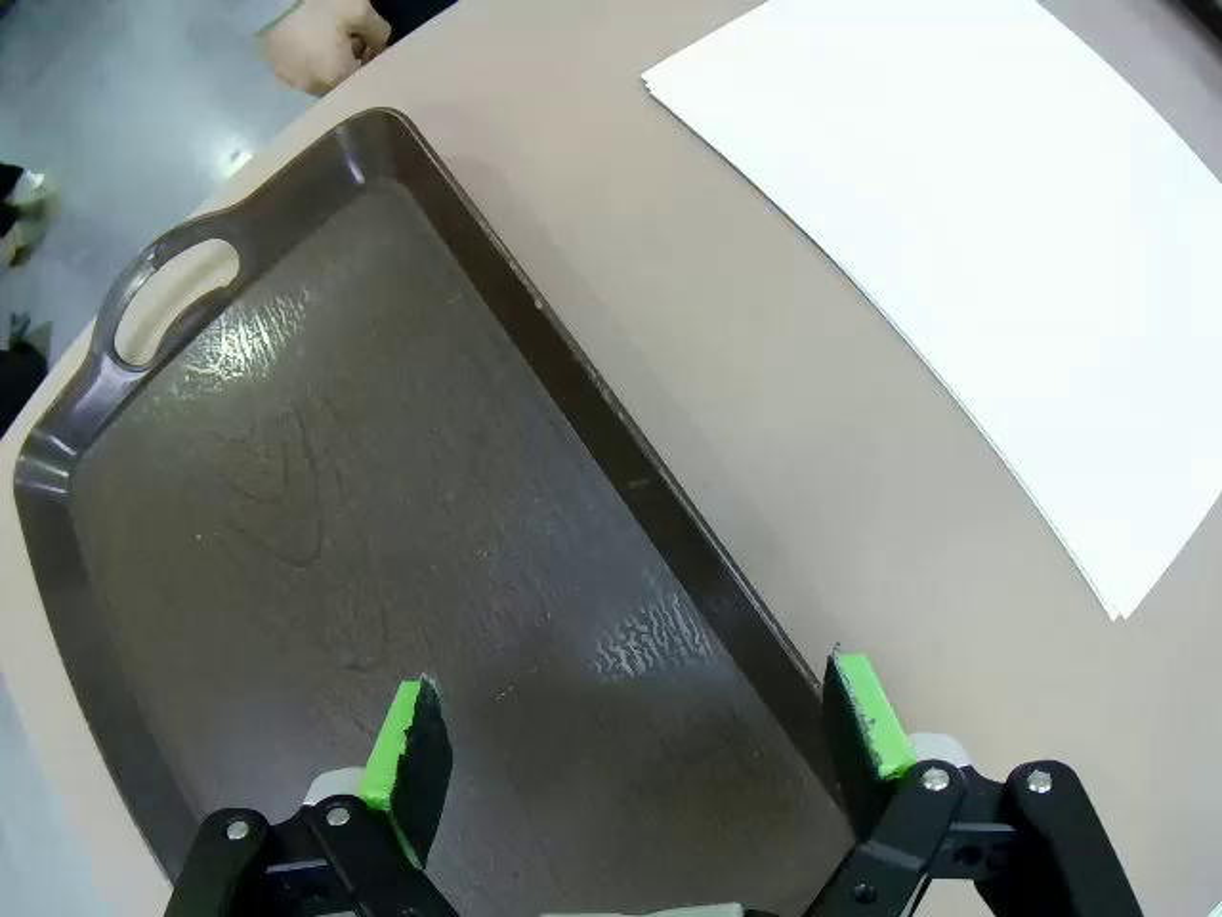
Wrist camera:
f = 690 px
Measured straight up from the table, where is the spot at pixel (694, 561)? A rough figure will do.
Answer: 20 mm.
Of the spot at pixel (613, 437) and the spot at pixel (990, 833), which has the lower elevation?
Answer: The spot at pixel (613, 437).
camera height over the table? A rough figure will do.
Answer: 247 mm.
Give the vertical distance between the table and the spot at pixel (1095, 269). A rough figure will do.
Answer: 0 mm.
